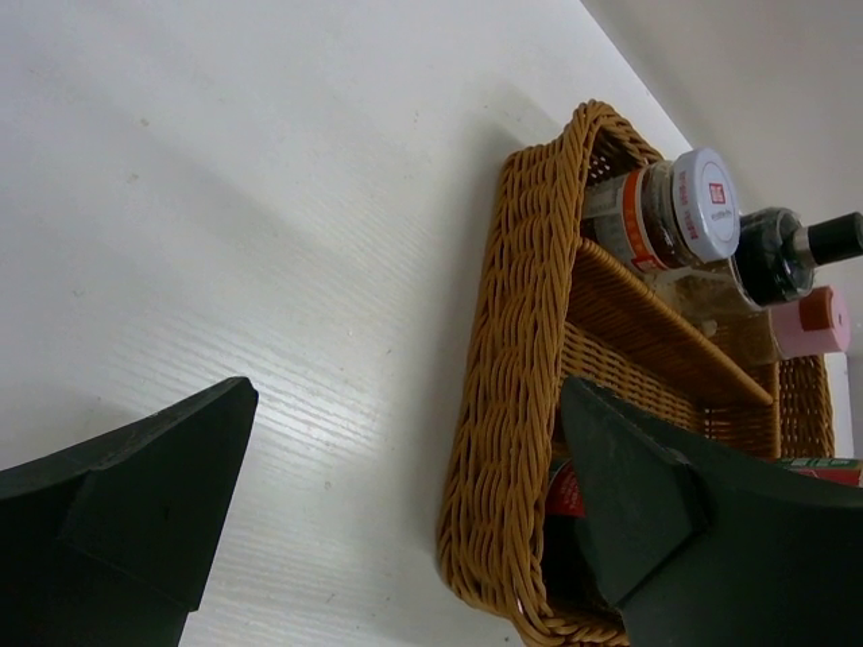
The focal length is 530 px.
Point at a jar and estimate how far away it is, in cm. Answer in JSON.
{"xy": [664, 216], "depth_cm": 27.6}
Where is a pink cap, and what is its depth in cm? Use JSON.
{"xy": [813, 324], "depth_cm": 34.3}
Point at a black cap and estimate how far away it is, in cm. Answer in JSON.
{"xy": [834, 239], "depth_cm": 29.0}
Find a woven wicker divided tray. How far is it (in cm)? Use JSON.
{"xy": [561, 313], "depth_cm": 24.2}
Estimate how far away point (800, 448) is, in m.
0.47
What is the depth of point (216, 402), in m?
0.13
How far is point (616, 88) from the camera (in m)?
0.46
